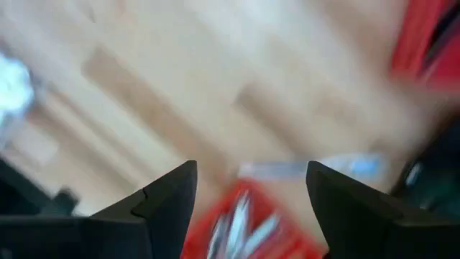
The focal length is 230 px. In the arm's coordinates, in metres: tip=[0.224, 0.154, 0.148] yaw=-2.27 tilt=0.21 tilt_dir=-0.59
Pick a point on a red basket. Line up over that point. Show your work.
Red basket: pixel (288, 244)
Spot straight below the gripper: (242, 125)
Gap right in the image ~ 0.059 m
Gap up in the image ~ -0.146 m
Image right, in the arm's axes = (cos(yaw), sin(yaw)) = (cos(-2.27), sin(-2.27)) = (-0.644, -0.765)
Image up, in the arm's axes = (-sin(yaw), cos(yaw)) = (0.765, -0.644)
Move = gap right * image right + gap up * image up = 0.059 * (-0.644, -0.765) + (-0.146) * (0.765, -0.644) = (-0.150, 0.049) m
New position = tip + move = (0.224, 0.154) + (-0.150, 0.049) = (0.074, 0.203) m
Distance to move = sqrt((-0.150)**2 + 0.049**2) = 0.158 m
Lined up already (within 0.02 m)? 0.158 >= 0.02, so no
